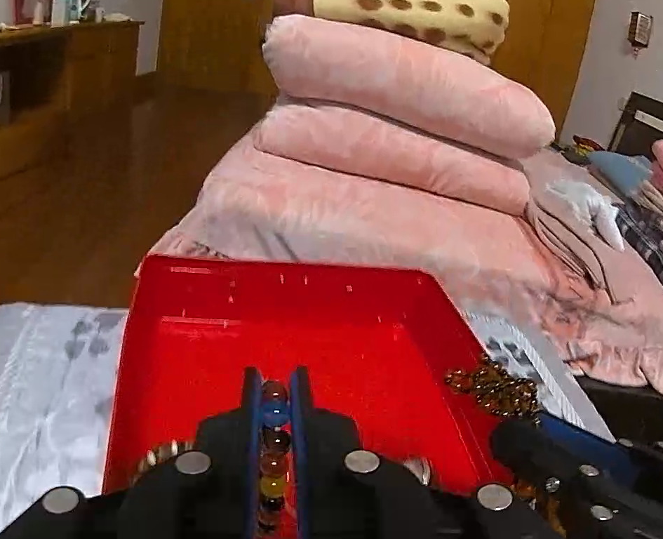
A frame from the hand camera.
### distance from camera to point [383, 79]?
I'd say 787 mm.

### What's the z-distance of point [617, 74] from the camera?
Around 2337 mm.

### Is it point [49, 50] or point [599, 125] that's closer to the camera?
Looks like point [49, 50].

### Looking at this photo, what's the depth of point [53, 244]?
The depth is 1159 mm.

### Work out how far point [35, 254] is from the camera's viewpoint.
About 1093 mm from the camera.

### Compute the norm of the vector from point [35, 254] to point [383, 79].
Just about 1102 mm.

### Now find how far point [49, 50] is from point [599, 125].
3455 mm or so.

### the depth at point [45, 354]?
Roughly 276 mm.

